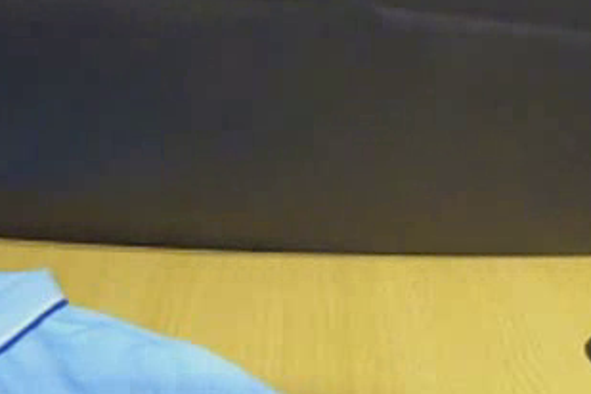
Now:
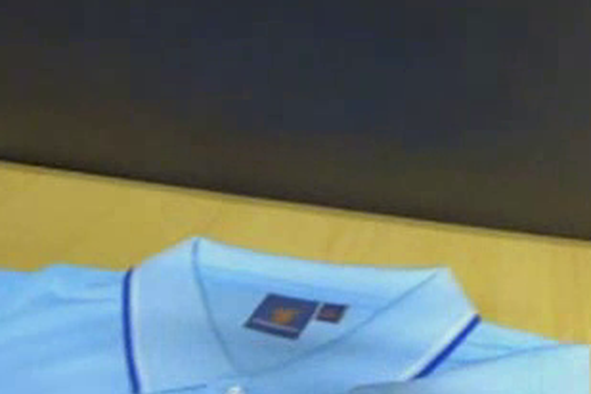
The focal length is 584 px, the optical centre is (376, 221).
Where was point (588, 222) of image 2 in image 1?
[178, 213]
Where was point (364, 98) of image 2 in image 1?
out of view
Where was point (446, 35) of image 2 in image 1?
[19, 84]
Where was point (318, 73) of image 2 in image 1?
out of view
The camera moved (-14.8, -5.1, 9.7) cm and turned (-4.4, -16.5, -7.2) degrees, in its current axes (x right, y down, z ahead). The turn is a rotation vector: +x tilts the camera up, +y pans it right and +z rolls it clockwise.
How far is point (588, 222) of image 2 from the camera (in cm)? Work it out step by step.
Match in image 1: (178, 213)
Lens distortion: too large to triangulate
Depth by eye ≈ 33.7 cm
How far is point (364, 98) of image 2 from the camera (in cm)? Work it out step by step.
Match in image 1: out of view, so can't triangulate
Depth by eye ≈ 29.0 cm
